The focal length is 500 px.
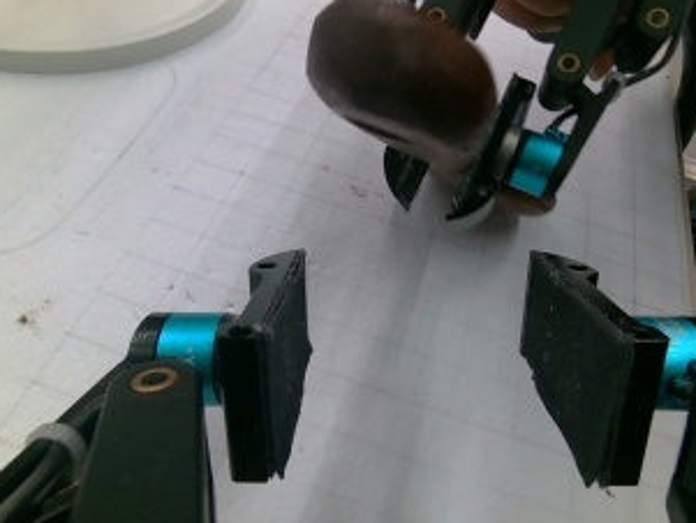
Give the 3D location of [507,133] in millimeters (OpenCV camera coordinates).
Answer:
(41, -33, 126)

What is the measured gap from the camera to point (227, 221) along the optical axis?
224mm

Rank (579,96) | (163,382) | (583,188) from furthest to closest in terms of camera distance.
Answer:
(583,188) > (579,96) > (163,382)

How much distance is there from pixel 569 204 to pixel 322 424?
0.167 metres

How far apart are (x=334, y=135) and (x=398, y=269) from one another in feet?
0.285

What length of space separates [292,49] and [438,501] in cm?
25.3

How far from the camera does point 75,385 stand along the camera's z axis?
0.584 feet

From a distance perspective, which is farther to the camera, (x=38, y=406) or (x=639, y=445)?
(x=38, y=406)

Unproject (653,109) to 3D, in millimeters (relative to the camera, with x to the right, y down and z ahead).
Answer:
(191, -95, 306)

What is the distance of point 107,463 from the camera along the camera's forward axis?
2.10 inches

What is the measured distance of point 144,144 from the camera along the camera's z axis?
0.805 ft

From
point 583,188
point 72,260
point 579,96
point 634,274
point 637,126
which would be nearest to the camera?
point 579,96

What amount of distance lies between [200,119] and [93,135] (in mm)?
50

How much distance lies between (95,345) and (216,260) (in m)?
0.055

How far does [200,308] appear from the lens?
19.9 centimetres

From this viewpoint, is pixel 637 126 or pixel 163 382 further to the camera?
pixel 637 126

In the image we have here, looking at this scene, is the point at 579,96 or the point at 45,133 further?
the point at 45,133

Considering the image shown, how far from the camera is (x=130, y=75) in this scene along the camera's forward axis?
0.272m

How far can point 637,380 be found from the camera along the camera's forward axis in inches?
2.73

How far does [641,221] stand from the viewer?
0.251 metres

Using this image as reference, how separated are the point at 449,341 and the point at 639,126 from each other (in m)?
0.199

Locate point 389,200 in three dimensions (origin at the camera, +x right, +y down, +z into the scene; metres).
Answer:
(0.020, -0.029, 0.241)

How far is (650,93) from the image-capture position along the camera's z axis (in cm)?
31.5
